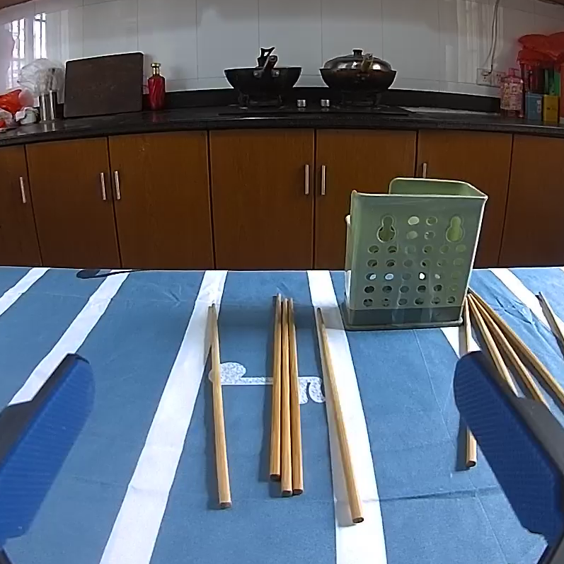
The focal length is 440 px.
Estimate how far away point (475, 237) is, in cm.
38.3
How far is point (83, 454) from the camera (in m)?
0.252
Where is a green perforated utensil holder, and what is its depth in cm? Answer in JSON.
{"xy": [412, 238], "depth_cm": 38.3}
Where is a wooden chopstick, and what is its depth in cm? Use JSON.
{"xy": [326, 356], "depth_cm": 36.9}
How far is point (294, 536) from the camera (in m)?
0.202
